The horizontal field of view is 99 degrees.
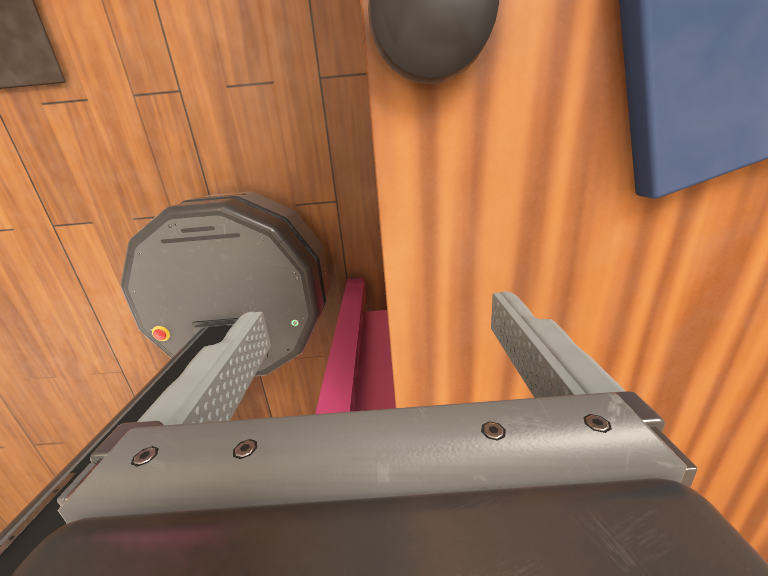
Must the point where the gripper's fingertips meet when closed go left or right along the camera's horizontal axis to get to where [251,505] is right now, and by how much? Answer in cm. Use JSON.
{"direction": "left", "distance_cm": 2.1}

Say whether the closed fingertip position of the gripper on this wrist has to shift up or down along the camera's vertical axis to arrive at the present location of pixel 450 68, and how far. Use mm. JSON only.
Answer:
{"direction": "up", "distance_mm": 171}

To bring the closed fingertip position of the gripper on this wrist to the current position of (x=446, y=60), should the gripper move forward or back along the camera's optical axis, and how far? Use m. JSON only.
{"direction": "forward", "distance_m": 0.066}

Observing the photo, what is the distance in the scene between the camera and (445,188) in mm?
292

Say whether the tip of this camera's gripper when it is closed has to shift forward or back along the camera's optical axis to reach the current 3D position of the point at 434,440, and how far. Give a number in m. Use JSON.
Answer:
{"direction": "back", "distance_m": 0.098}

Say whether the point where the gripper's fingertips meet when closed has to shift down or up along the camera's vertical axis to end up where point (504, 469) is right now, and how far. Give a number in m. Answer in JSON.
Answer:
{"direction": "down", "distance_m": 0.016}

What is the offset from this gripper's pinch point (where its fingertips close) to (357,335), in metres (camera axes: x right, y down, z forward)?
(-0.060, 0.097, 0.623)

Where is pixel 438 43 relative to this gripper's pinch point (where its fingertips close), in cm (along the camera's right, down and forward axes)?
(3.9, -18.0, 5.9)

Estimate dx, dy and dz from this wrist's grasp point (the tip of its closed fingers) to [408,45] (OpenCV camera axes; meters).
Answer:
(0.019, -0.179, 0.060)

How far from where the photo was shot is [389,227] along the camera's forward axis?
0.305 metres

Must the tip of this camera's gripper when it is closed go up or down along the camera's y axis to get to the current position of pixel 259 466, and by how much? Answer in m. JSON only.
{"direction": "down", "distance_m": 0.018}

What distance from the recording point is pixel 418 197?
295mm

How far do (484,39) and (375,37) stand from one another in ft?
0.247

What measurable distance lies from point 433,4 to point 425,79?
1.64 inches

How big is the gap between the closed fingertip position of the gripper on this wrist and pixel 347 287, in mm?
910

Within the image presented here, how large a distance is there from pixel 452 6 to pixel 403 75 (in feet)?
0.162

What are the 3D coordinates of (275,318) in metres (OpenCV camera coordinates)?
(-0.296, 0.083, 0.902)

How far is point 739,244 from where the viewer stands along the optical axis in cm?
31.6

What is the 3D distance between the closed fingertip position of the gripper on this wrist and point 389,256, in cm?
16.0

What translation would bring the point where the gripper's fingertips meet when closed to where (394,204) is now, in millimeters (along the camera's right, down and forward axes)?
(12, -91, 134)
